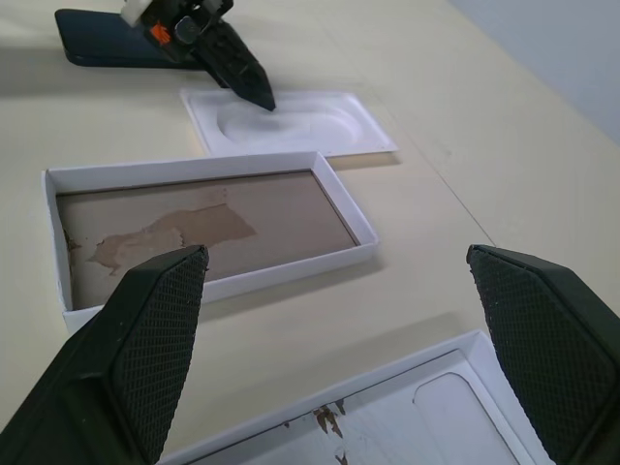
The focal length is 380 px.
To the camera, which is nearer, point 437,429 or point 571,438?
point 571,438

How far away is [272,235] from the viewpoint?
245mm

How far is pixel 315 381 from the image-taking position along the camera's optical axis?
0.192 m

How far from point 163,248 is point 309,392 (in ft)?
0.368

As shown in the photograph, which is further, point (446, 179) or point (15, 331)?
point (446, 179)

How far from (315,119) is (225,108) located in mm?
81

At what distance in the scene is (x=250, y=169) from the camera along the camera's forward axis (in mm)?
275

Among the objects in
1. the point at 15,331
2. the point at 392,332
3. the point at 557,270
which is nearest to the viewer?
the point at 557,270

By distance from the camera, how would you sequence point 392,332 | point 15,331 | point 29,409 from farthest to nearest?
point 392,332, point 15,331, point 29,409

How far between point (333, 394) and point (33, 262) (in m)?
0.165

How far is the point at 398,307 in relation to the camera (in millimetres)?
236

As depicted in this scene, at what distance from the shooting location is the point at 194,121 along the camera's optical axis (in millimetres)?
300

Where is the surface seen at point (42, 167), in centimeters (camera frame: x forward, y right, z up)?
(23.6, -16.4, 4.1)

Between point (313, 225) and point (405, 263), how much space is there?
0.068 metres

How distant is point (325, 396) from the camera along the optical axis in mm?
183

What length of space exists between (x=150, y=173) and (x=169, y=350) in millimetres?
191

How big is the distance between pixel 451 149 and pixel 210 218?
0.257 m

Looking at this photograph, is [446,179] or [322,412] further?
[446,179]

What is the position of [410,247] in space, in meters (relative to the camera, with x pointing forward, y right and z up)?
(0.273, 0.075, -0.011)

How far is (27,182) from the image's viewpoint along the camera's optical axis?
226 millimetres

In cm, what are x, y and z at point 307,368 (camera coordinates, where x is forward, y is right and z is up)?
(19.5, 0.1, -7.0)

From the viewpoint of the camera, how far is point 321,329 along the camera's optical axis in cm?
21.2

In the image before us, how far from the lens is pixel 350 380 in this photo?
18.9 cm
